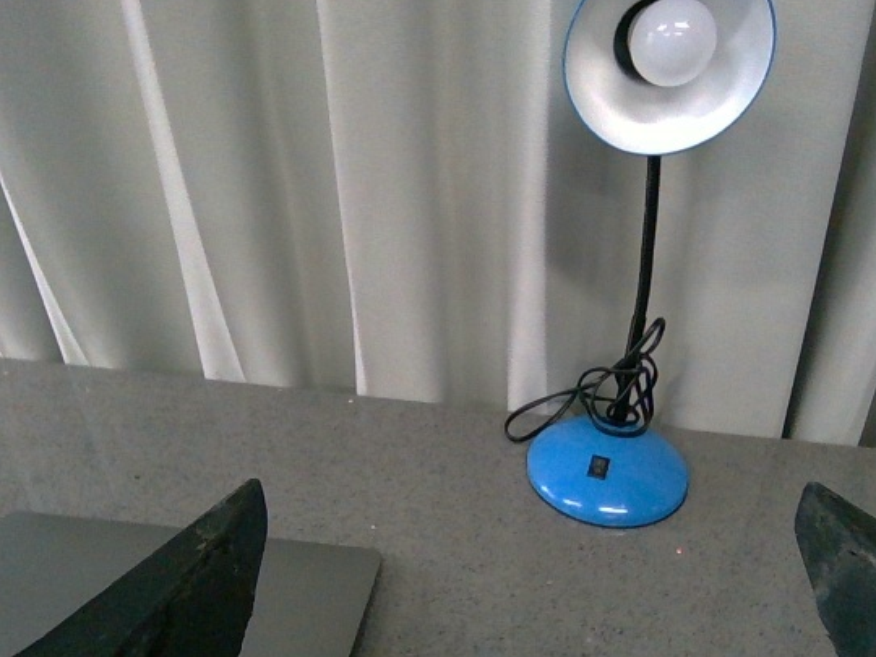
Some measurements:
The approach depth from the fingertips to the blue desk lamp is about 32.7cm.
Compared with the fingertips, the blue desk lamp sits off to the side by 10.6cm right.
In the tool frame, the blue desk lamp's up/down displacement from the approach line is 3.7cm up.
